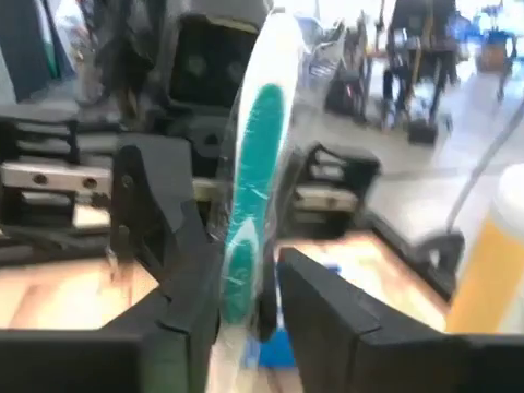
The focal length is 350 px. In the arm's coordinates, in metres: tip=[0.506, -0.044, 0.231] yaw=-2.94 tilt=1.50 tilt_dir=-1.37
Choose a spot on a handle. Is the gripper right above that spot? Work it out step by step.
Handle: pixel (242, 257)
Going straight down, the gripper lands at: (254, 258)
Gap right in the picture ~ -0.004 m
Gap up in the picture ~ -0.007 m
Picture right, in the arm's axes = (cos(yaw), sin(yaw)) = (cos(-2.94), sin(-2.94)) = (-0.980, -0.200)
Picture up, in the arm's axes = (-sin(yaw), cos(yaw)) = (0.200, -0.980)
Move = gap right * picture right + gap up * picture up = -0.004 * (-0.980, -0.200) + (-0.007) * (0.200, -0.980) = (0.003, 0.008) m
Goal = tip + move = (0.506, -0.044) + (0.003, 0.008) = (0.509, -0.036) m
Distance to move = sqrt(0.003**2 + 0.008**2) = 0.009 m
Lined up (within 0.02 m)? 0.009 < 0.02, so yes
